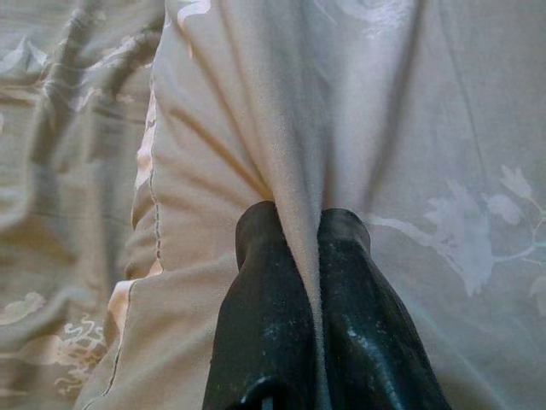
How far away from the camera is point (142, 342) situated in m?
0.11

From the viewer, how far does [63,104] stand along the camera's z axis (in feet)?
0.94

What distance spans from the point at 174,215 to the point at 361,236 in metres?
0.08

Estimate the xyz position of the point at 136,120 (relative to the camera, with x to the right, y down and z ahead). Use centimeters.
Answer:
(-12.1, -7.4, 30.1)

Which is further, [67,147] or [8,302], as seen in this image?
[67,147]

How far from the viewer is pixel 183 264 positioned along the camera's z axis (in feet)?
0.39

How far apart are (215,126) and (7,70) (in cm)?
27.6

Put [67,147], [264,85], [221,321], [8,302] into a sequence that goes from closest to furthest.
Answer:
1. [221,321]
2. [264,85]
3. [8,302]
4. [67,147]

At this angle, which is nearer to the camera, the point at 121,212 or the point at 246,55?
the point at 246,55

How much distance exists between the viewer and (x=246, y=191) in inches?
4.28

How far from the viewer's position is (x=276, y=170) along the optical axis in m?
0.08

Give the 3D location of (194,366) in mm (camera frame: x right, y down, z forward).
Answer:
(-22, 45, 95)

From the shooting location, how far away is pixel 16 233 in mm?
256

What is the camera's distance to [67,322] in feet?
0.84

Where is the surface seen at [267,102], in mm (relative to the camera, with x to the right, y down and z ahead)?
(-1, -25, 85)

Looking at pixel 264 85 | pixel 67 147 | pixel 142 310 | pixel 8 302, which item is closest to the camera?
pixel 264 85

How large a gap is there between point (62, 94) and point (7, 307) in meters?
0.17

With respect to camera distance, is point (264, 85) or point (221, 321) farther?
point (264, 85)

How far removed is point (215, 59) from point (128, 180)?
0.654ft

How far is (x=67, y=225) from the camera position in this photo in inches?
10.48

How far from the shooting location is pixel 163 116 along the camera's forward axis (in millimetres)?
141

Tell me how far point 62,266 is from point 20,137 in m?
0.11
